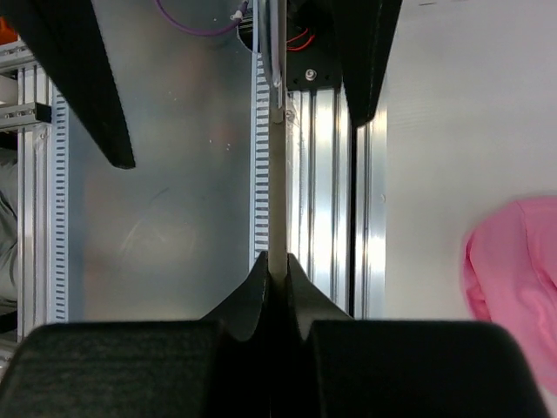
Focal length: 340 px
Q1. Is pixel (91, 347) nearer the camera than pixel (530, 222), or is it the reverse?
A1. pixel (91, 347)

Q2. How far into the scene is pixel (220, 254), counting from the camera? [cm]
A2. 46.9 centimetres

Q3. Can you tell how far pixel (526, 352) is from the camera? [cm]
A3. 32.2 centimetres

